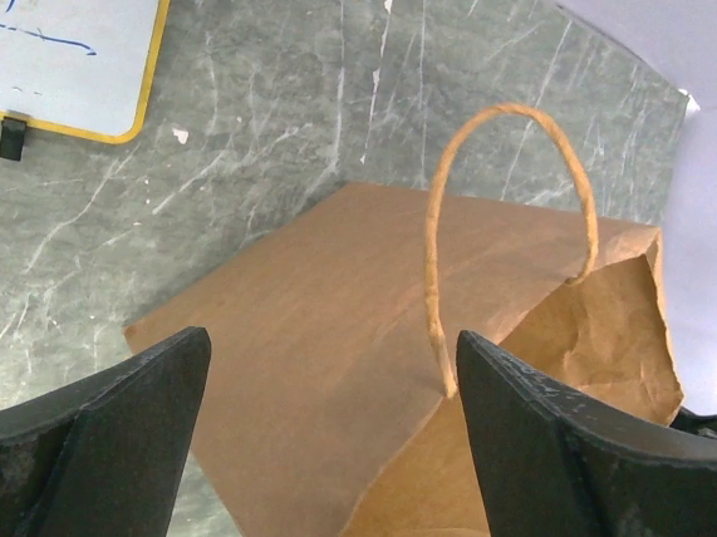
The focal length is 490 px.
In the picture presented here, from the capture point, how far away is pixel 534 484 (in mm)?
99

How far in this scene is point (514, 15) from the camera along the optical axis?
58.9cm

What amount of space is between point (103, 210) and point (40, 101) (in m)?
0.091

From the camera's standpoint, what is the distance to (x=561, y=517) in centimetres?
8.7

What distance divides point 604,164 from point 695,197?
242 mm

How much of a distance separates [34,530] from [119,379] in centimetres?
3.4

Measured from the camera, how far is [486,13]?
56.7 centimetres

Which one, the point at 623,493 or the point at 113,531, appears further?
the point at 113,531

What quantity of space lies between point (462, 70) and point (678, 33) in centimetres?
31.9

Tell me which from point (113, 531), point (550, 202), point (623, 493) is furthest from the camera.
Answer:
point (550, 202)

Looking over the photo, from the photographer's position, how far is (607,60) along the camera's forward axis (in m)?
0.692

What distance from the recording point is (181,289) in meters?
0.427

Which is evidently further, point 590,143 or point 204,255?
point 590,143

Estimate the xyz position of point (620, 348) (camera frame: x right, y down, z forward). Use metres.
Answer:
(0.167, 0.051, 0.312)

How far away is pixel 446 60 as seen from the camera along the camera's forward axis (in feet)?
1.792

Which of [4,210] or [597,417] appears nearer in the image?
[597,417]

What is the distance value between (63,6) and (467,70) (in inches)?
16.10

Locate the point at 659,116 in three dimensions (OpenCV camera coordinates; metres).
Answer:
(0.476, -0.241, 0.781)

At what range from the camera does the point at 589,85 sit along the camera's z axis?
0.679m

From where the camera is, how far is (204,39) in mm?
411

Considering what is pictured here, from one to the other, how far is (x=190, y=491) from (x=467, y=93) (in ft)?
1.685

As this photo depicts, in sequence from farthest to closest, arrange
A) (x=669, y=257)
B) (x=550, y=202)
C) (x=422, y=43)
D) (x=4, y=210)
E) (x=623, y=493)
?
1. (x=669, y=257)
2. (x=550, y=202)
3. (x=422, y=43)
4. (x=4, y=210)
5. (x=623, y=493)

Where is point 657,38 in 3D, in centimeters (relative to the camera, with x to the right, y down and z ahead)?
(40.2, -31.0, 66.6)
